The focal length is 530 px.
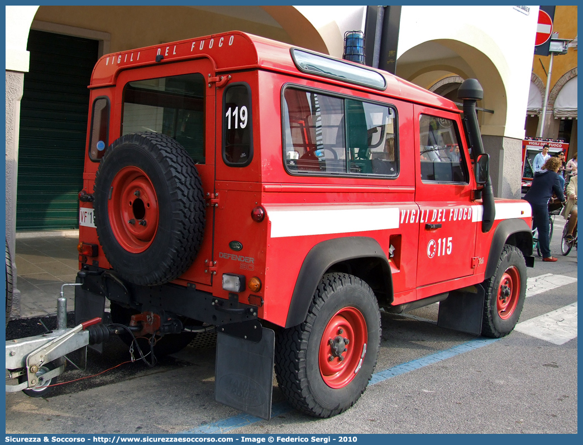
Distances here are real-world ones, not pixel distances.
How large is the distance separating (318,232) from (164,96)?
1.44 meters

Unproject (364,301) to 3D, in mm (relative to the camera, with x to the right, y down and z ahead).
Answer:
(517, 560, 3746)

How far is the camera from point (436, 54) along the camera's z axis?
39.2 ft

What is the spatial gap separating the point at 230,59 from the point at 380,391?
266 centimetres

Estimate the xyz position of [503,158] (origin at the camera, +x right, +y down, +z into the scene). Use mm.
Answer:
(4440, -1336, 11125)

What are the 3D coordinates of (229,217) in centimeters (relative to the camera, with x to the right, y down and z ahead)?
(-38, -3, 326)

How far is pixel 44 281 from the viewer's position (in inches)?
257

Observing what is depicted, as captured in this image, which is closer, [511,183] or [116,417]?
[116,417]

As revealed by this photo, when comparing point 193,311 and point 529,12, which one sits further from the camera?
point 529,12

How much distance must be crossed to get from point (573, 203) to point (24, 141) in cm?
1069

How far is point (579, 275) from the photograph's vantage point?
312 inches

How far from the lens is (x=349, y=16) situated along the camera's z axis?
7742mm

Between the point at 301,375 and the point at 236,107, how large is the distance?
1.71 m

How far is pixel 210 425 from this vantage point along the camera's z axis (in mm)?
3389

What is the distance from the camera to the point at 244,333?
10.6 ft

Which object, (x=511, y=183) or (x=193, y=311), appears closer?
(x=193, y=311)

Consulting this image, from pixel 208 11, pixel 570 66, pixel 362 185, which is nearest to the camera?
pixel 362 185

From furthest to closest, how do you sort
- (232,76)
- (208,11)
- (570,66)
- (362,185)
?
1. (570,66)
2. (208,11)
3. (362,185)
4. (232,76)

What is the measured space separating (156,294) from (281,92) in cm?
160

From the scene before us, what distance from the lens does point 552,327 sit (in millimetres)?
6105

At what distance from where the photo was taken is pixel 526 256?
6004mm

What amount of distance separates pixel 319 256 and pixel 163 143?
3.91ft

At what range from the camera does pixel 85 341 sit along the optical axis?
11.0ft
